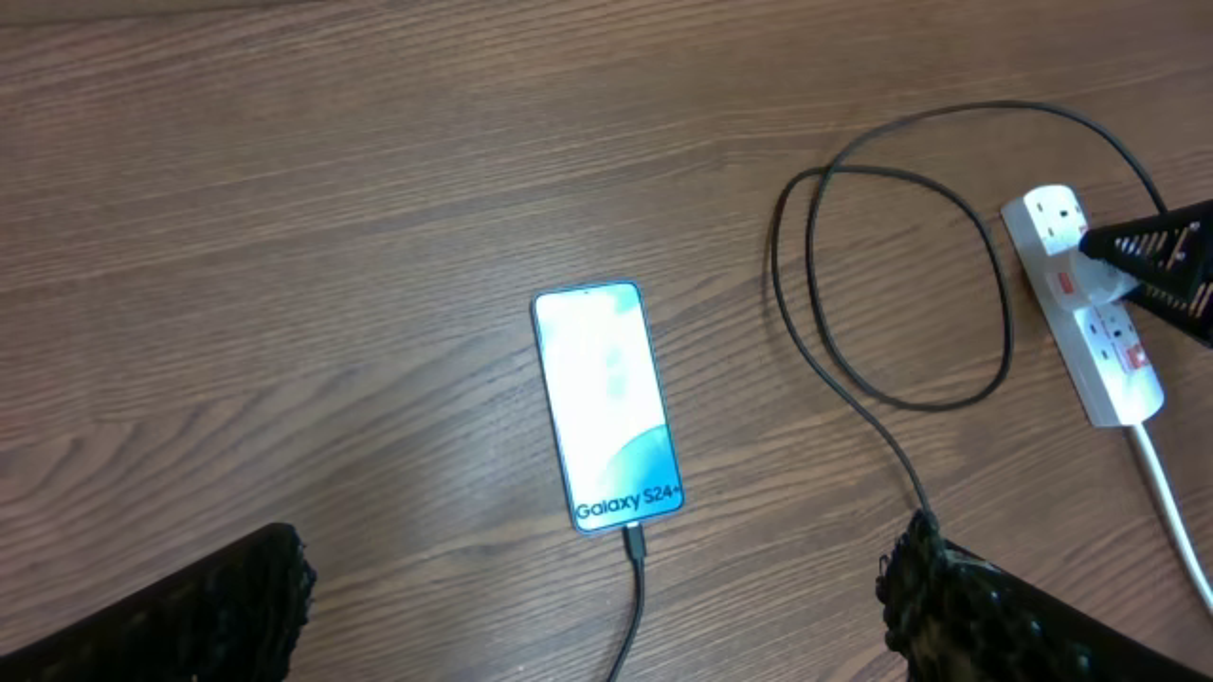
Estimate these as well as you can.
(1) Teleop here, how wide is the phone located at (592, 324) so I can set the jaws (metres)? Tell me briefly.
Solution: The phone located at (592, 324) is roughly 0.075 m across.
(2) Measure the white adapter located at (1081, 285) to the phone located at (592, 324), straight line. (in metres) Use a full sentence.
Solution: Measured in 3D, the distance from the white adapter located at (1081, 285) to the phone located at (592, 324) is 0.385 m.
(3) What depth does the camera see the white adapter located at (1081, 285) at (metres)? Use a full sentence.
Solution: In this image, the depth of the white adapter located at (1081, 285) is roughly 0.475 m.
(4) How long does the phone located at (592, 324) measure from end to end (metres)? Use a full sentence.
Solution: Tip to tip, the phone located at (592, 324) measures about 0.158 m.
